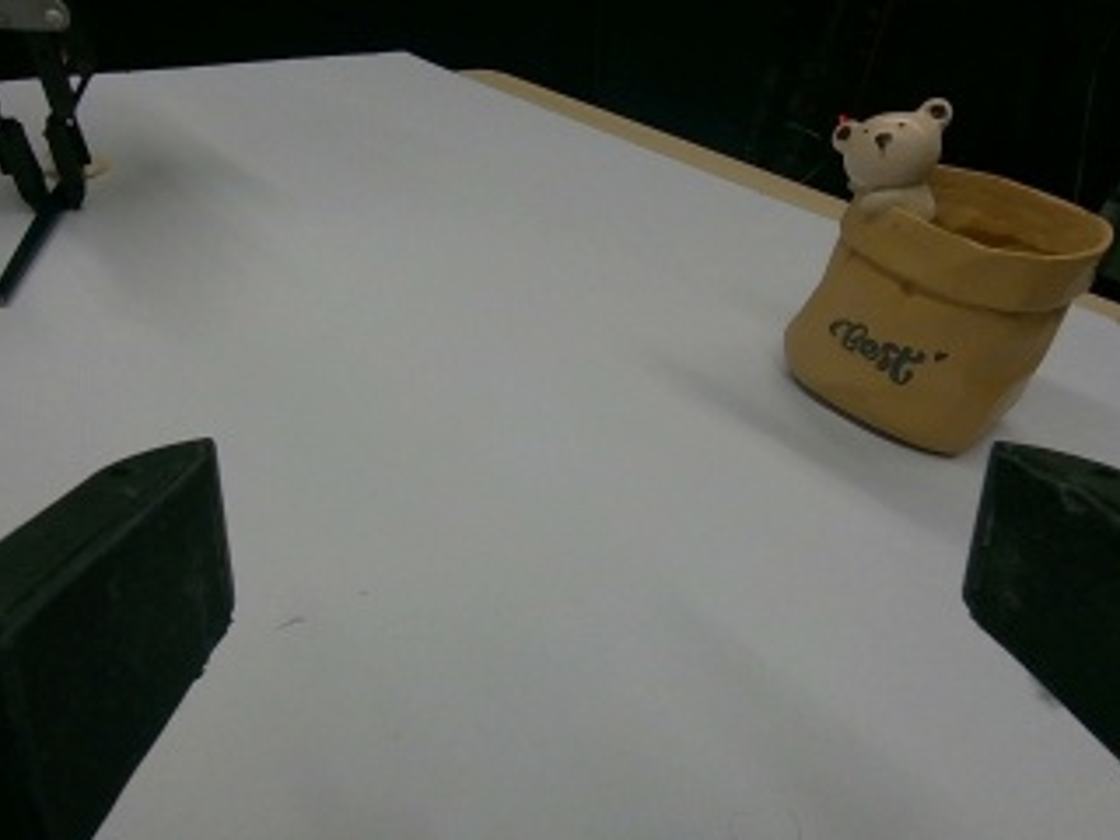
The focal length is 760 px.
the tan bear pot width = 7.2 cm
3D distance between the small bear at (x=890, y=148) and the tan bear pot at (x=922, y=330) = 5.7 cm
